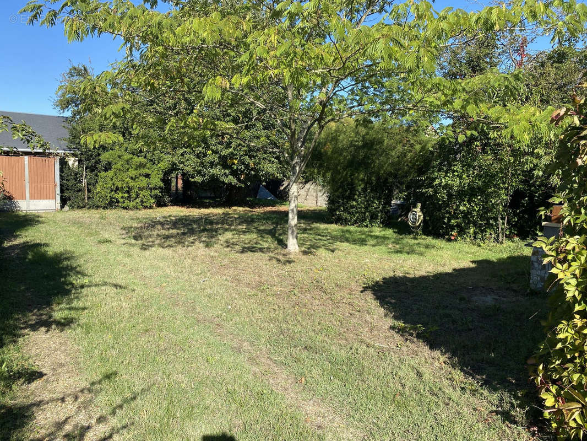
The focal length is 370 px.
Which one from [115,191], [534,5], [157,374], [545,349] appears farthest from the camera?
[115,191]

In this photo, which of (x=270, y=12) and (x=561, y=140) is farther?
(x=270, y=12)

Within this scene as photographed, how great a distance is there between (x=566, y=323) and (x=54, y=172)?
688 inches

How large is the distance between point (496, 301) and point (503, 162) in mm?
4982

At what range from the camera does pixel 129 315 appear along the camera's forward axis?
4555 mm

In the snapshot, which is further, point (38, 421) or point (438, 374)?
point (438, 374)

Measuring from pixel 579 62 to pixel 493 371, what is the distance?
11.4m

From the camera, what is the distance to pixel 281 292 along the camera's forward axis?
562cm

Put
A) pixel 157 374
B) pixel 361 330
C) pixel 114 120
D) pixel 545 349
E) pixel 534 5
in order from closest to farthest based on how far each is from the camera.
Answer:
pixel 545 349, pixel 157 374, pixel 361 330, pixel 534 5, pixel 114 120

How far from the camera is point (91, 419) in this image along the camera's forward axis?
263cm

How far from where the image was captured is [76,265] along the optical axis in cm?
671

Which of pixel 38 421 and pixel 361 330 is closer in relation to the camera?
pixel 38 421

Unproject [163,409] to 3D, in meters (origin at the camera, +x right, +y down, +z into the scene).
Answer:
(-0.96, 1.39, 2.73)

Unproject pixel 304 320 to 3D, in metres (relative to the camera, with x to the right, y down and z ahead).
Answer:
(0.14, 1.23, 4.56)

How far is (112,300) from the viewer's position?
5070mm

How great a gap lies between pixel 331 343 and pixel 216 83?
394 cm

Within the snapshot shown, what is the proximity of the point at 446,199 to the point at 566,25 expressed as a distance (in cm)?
524

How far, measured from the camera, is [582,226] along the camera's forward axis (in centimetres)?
221

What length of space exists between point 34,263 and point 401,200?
10.2 meters

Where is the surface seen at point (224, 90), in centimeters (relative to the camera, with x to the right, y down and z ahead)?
(-119, -226, 643)

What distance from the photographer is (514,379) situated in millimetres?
3131

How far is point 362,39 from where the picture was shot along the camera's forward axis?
14.8 ft

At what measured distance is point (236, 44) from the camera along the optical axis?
632 centimetres
